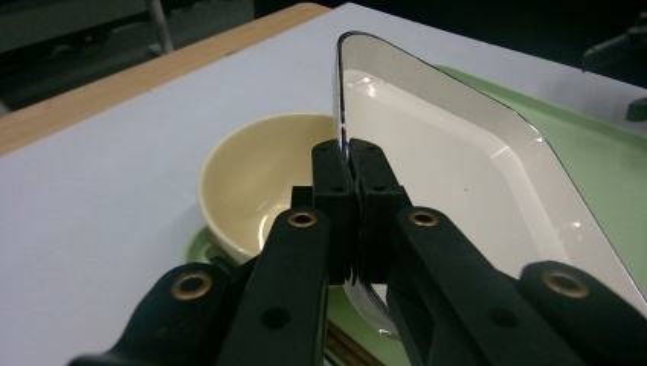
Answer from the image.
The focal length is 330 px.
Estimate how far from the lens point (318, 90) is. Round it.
It's 38 cm away.
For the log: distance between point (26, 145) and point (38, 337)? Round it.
Around 19 cm, point to point.
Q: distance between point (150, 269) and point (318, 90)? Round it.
Close to 25 cm.
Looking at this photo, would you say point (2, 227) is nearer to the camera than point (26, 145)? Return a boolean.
true
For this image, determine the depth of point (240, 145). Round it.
21 cm from the camera.
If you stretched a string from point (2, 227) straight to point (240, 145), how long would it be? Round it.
It comes to 18 cm.
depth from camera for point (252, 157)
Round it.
Roughly 22 cm from the viewpoint.
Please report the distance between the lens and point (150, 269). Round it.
22 cm, roughly.
